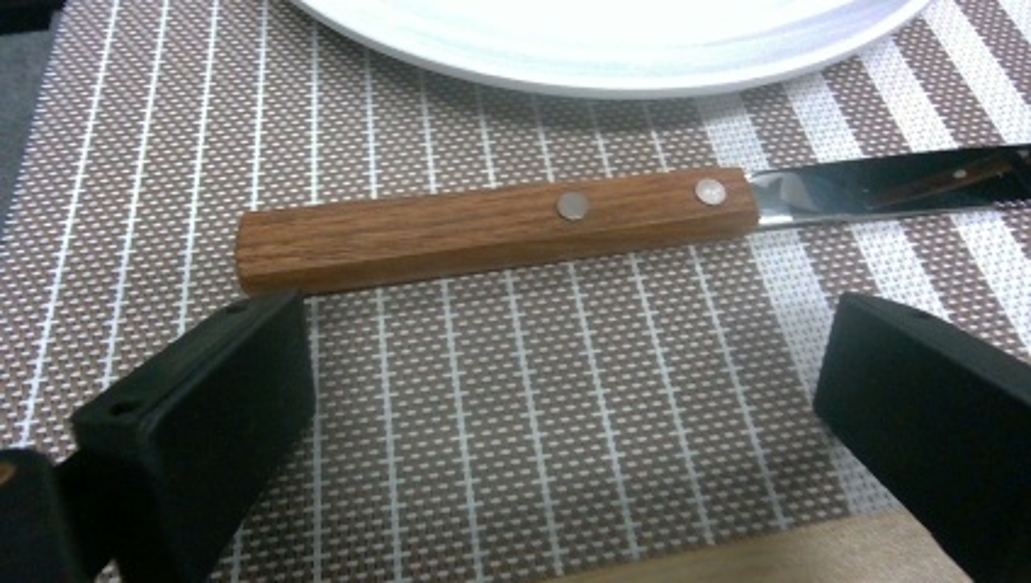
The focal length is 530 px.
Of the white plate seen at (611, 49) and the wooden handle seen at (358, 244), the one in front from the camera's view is the wooden handle.
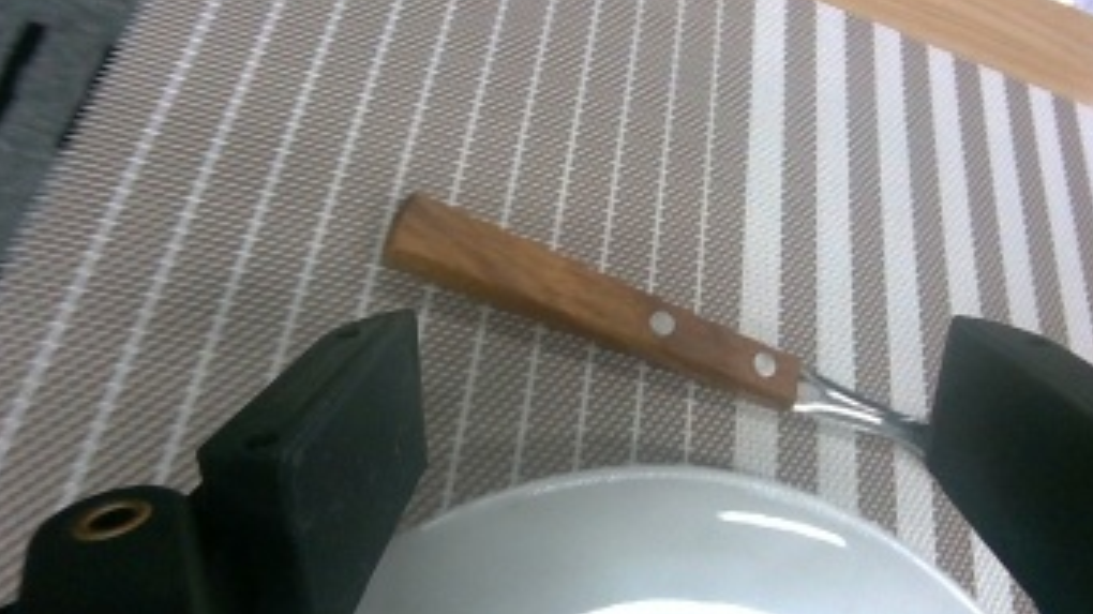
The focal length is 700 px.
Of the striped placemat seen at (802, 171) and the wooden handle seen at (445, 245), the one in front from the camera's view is the wooden handle.
